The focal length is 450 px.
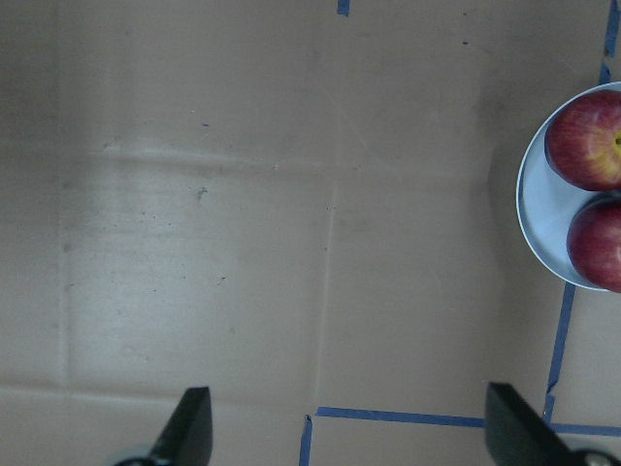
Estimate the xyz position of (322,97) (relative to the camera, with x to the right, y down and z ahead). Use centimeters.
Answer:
(0.9, -11.9, 39.8)

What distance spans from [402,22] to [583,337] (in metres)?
0.337

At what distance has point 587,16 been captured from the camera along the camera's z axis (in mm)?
387

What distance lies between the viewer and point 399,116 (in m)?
0.400

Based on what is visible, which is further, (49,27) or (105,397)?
(105,397)

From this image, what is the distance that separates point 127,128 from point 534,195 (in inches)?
14.48

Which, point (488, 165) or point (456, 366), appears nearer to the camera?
point (488, 165)

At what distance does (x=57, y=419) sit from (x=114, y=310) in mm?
129

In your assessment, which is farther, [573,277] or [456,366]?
[456,366]

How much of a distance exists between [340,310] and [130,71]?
0.285 meters

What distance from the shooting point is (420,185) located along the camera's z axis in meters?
0.409

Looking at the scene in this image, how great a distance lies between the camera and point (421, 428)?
44.4 centimetres

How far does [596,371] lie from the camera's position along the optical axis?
0.435 m

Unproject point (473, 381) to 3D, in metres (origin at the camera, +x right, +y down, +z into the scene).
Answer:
(0.155, 0.143, 0.437)

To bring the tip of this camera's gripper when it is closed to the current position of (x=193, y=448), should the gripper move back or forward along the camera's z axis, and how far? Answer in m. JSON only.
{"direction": "back", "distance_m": 0.036}

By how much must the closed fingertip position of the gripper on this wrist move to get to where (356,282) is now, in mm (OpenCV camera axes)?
(29, -11, 262)

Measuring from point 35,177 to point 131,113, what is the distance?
10.6 cm

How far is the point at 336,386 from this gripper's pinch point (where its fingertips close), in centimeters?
29.2

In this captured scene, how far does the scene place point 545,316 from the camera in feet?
1.401

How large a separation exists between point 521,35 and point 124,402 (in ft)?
1.634

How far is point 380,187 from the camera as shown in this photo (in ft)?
1.342

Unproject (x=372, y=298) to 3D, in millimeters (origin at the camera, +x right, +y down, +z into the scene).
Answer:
(56, 62, 425)

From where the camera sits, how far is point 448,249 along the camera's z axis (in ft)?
1.370

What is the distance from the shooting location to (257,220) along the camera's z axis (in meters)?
0.414

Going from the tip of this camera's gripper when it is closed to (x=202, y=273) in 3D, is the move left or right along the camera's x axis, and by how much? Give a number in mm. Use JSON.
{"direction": "left", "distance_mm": 114}
